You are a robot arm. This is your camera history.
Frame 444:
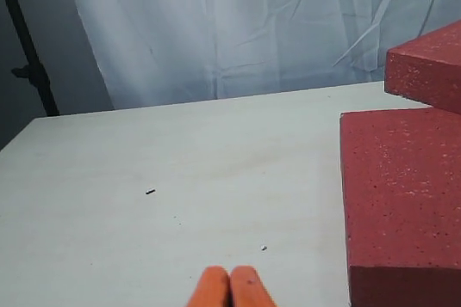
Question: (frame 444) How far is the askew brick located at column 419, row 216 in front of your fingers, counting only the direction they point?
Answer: 191 mm.

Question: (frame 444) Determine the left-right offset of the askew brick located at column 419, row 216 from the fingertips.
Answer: 144 mm to the right.

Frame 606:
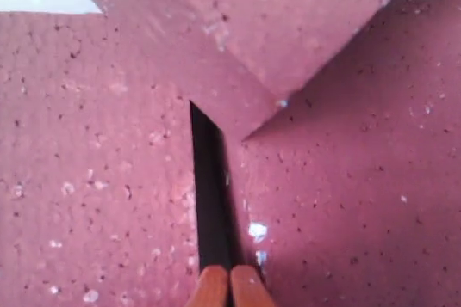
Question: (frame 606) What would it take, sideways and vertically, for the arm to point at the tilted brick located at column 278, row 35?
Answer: 9 mm to the right / 70 mm up.

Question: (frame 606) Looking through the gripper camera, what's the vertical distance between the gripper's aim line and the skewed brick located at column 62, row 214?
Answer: 25 mm up.

